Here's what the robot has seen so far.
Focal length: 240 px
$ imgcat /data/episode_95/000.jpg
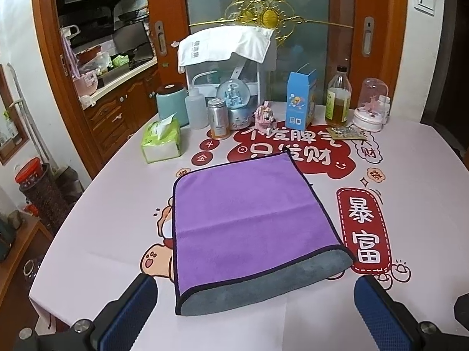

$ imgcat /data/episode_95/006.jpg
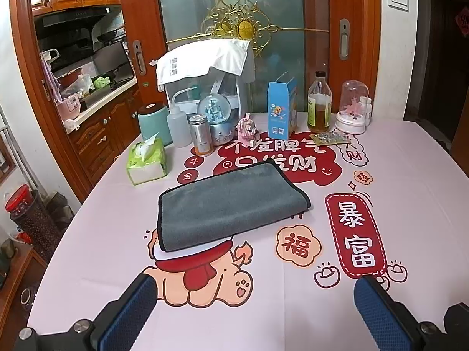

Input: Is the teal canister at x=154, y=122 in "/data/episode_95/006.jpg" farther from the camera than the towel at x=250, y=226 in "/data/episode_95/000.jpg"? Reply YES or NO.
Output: YES
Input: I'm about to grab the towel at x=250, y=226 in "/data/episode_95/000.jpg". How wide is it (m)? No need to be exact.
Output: 0.30
